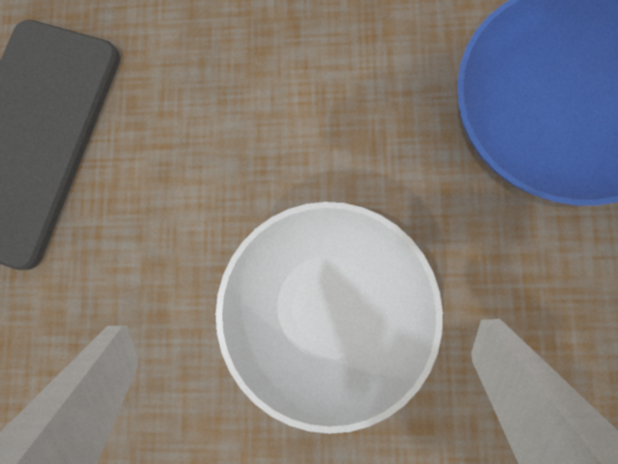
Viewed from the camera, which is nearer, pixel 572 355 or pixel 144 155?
pixel 572 355

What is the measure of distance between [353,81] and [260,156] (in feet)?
0.256

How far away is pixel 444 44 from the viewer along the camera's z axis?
0.758ft

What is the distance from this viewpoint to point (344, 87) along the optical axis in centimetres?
23.2

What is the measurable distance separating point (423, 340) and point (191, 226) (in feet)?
0.501

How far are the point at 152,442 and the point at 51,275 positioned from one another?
12.3 centimetres

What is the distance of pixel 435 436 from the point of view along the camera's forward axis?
204mm

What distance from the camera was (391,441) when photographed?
0.205 meters

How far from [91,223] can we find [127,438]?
135 mm

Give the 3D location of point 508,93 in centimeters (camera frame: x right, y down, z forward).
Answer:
(12.3, -8.6, 22.0)

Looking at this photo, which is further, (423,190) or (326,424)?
(423,190)

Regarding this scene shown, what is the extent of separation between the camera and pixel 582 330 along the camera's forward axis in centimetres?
20.5

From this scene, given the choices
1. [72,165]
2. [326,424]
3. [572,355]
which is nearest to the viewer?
[326,424]

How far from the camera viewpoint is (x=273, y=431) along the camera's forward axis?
0.209 metres

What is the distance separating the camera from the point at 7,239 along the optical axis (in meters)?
0.225

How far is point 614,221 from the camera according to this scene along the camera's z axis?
21.1 cm

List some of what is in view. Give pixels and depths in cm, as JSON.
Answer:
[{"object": "bowl", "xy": [329, 317], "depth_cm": 21.1}, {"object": "phone", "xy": [45, 129], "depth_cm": 23.2}]

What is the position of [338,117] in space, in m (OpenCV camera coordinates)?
(0.019, -0.074, 0.230)
